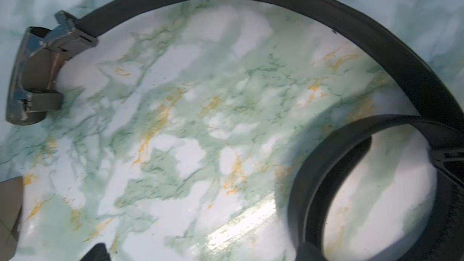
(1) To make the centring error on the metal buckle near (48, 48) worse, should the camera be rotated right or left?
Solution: right
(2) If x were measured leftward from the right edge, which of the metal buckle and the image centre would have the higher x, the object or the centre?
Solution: the object
